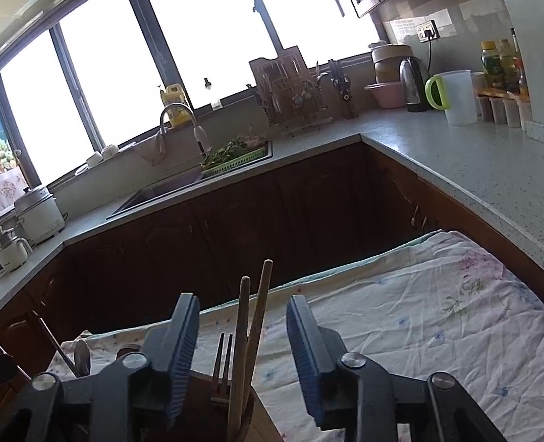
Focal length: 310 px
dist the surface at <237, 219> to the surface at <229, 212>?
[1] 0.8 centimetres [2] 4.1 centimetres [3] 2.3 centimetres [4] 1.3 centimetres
[2] 4.1 centimetres

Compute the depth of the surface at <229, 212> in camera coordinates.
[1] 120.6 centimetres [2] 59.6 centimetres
[1] 120.6 centimetres

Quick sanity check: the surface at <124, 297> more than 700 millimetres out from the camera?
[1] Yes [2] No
[1] Yes

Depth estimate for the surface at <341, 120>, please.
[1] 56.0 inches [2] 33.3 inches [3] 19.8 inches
[1] 56.0 inches

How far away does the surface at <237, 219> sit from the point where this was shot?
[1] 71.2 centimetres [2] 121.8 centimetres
[2] 121.8 centimetres

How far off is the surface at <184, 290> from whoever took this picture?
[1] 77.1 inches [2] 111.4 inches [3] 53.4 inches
[3] 53.4 inches

